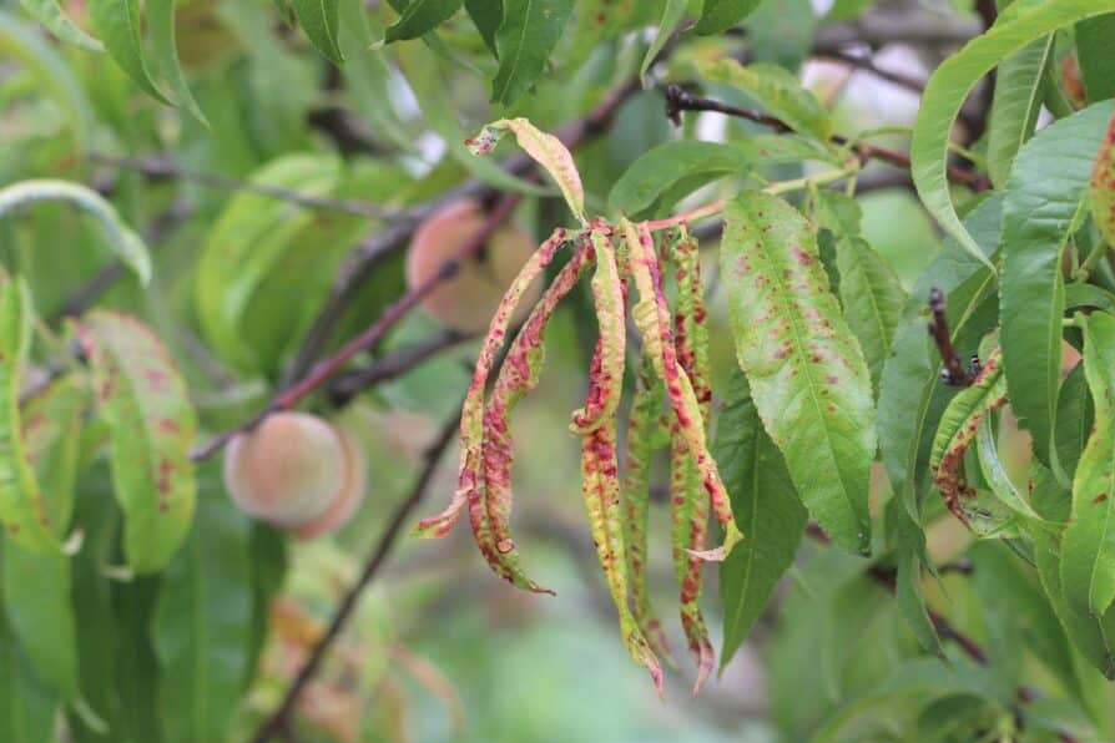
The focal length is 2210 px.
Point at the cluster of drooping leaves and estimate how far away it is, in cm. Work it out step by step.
Location: (601, 410)
Opposite edges: (555, 139), (659, 686)
Size in pixels = √((659 - 555)² + (686 - 139)²) = 557 px
Actual size ≈ 13.2 cm
Depth = focal length × actual size / size in pixels = 2210 × 13.2 / 557 = 52.4 cm
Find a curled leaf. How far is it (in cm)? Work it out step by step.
Location: (501, 435)
Opposite edges: (492, 569), (581, 244)
Size in pixels = √((581 - 492)² + (569 - 244)²) = 337 px
Actual size ≈ 8.0 cm
Depth = focal length × actual size / size in pixels = 2210 × 8.0 / 337 = 52.5 cm
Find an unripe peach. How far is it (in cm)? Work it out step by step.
Location: (473, 271)
Opposite edges: (437, 212), (516, 321)
Size in pixels = √((516 - 437)² + (321 - 212)²) = 135 px
Actual size ≈ 5.6 cm
Depth = focal length × actual size / size in pixels = 2210 × 5.6 / 135 = 91.7 cm
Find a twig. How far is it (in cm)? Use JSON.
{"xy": [328, 632], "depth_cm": 97.6}
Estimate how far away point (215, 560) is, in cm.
89.6
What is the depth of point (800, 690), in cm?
93.8
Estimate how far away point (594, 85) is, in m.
0.954
